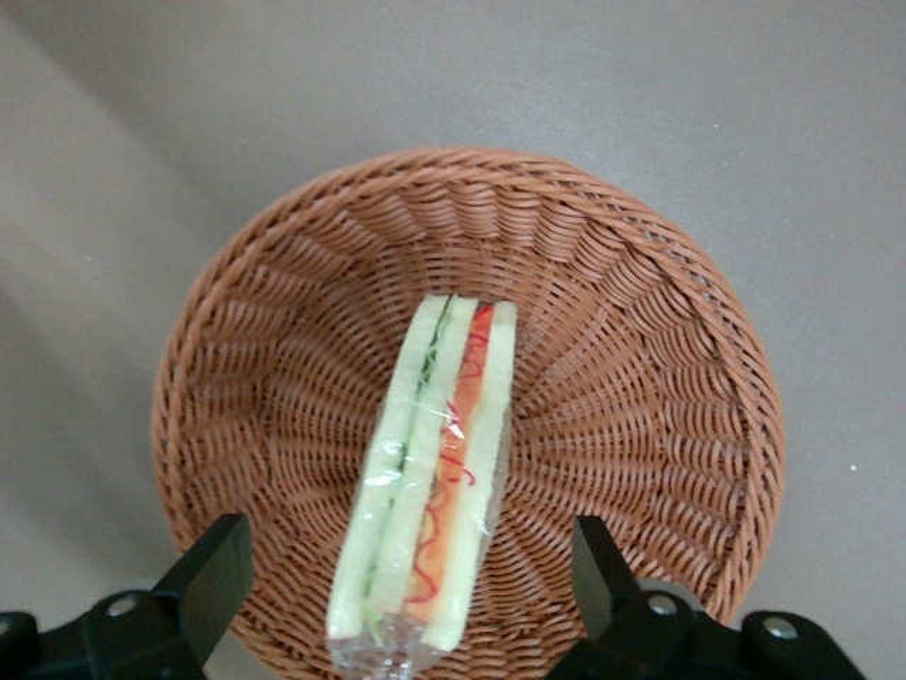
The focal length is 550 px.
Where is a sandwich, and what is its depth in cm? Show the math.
Pixel: (425, 482)
Edges: (362, 473), (499, 510)
Size in the image = sqrt((499 - 362)^2 + (510 - 473)^2) = 142 px
True size: about 5.5 cm
Depth = focal length * true size / size in the image = 550 * 5.5 / 142 = 21.3 cm
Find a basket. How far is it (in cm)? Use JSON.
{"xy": [637, 369], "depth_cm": 27.7}
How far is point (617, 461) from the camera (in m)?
0.285
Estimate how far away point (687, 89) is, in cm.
26.2
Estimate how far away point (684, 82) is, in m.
0.261
